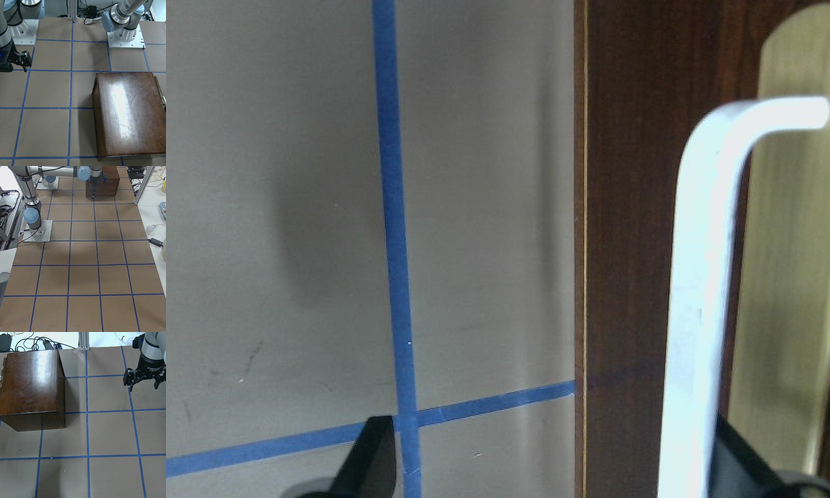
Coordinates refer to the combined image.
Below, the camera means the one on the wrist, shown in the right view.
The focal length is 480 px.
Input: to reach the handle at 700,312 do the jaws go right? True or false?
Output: True.
